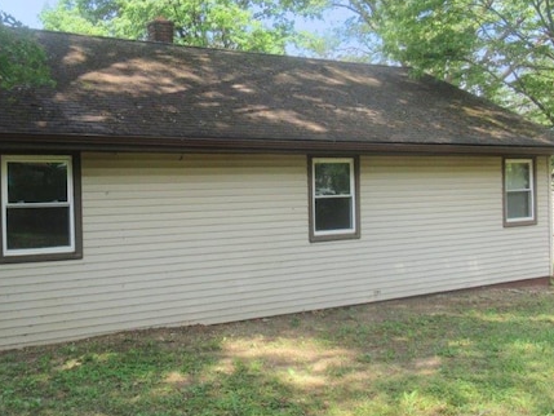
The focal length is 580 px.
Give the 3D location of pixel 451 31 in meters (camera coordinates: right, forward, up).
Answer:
(3.68, 12.50, 3.74)

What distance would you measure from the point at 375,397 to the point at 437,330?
2948mm

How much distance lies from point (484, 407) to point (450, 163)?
640 centimetres

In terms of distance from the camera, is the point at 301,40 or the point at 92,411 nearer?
the point at 92,411

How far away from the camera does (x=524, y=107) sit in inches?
626

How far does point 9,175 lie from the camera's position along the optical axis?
684 centimetres

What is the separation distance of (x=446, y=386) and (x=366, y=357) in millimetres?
1257

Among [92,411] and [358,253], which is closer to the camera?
[92,411]

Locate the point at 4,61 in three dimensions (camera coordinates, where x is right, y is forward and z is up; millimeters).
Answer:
(-2824, 5852, 1520)

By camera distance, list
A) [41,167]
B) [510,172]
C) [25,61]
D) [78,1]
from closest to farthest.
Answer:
[25,61] → [41,167] → [510,172] → [78,1]

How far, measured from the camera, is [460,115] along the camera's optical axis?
39.2 feet

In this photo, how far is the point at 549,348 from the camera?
681 centimetres

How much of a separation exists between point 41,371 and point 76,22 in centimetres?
1961

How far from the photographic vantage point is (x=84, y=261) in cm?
729

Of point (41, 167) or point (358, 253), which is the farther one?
point (358, 253)

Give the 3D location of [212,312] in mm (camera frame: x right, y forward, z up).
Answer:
(-926, 8296, -1481)

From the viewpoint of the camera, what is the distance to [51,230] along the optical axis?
23.4ft

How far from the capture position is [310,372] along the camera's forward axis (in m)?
5.97

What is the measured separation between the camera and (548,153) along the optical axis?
462 inches

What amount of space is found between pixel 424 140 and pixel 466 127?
188 centimetres

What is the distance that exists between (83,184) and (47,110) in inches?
40.9

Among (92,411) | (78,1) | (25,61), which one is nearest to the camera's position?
(92,411)

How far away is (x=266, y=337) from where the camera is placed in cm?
747
